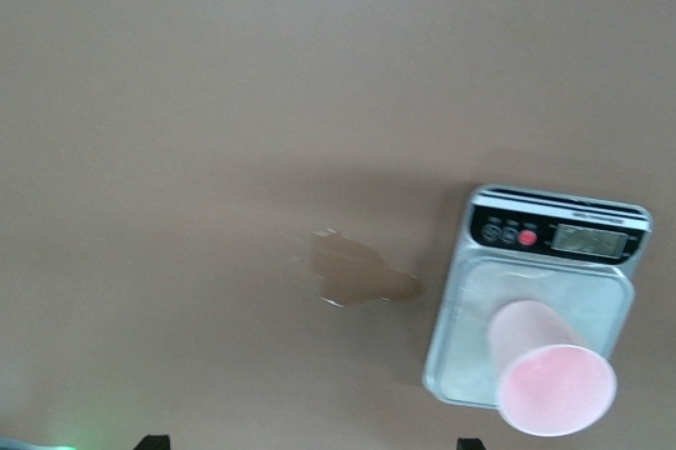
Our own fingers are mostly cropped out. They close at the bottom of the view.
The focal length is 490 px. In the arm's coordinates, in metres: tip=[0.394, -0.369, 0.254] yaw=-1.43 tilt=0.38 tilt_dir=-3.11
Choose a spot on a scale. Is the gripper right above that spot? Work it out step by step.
Scale: at (474, 335)
Spot straight below the gripper: (345, 198)
Error right in the image: about 0.108 m
Error up in the image: about -0.109 m
Image right, in the arm's axes = (cos(yaw), sin(yaw)) = (cos(-1.43), sin(-1.43)) = (0.140, -0.990)
Image up, in the arm's axes = (-sin(yaw), cos(yaw)) = (0.990, 0.140)
Move = error right * image right + error up * image up = 0.108 * (0.140, -0.990) + (-0.109) * (0.990, 0.140) = (-0.093, -0.122) m
Target = tip + move = (0.394, -0.369) + (-0.093, -0.122) = (0.301, -0.491) m
Distance to move = sqrt((-0.093)^2 + (-0.122)^2) = 0.153 m
Lined up (within 0.02 m)? 0.153 >= 0.02, so no
